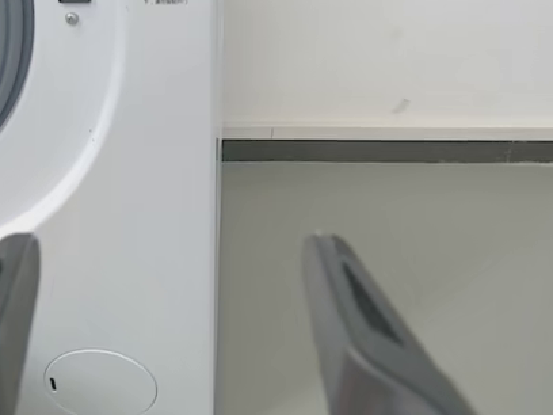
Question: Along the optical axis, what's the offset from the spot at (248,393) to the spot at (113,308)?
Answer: My estimate is -0.189m.

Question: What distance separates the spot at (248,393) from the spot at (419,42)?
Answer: About 0.631m apart.

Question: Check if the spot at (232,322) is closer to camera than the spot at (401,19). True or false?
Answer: true

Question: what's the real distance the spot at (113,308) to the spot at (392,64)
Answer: 0.705m or so.

